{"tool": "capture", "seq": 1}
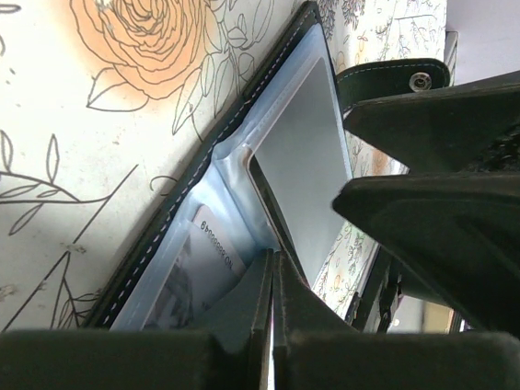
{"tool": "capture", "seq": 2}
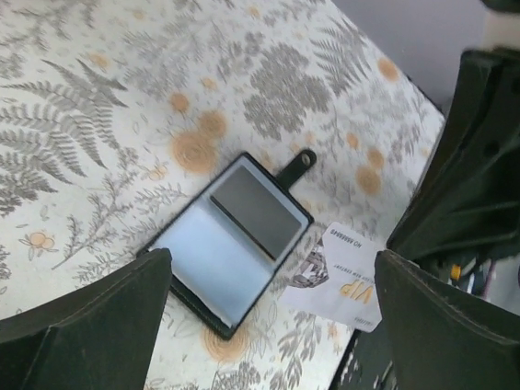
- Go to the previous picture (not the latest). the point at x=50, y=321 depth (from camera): 3.2 in
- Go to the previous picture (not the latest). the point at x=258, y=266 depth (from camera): 4.7 in
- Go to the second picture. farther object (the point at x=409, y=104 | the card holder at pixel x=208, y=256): the point at x=409, y=104
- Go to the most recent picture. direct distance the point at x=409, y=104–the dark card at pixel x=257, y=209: 13.6 in
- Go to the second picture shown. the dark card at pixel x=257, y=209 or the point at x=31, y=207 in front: the point at x=31, y=207
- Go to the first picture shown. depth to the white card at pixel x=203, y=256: 4.4 in
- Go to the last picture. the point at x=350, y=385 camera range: 14.2 in
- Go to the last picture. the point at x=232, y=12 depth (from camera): 19.1 in
